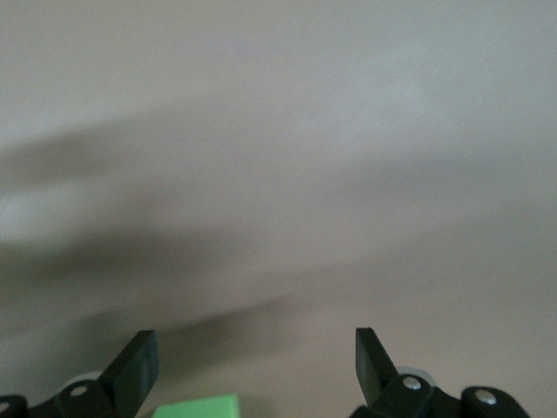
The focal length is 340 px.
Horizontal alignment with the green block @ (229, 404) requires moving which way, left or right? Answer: Left.
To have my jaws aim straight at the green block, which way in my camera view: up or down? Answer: Down.
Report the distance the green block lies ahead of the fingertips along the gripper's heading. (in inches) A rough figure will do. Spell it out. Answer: Three inches.
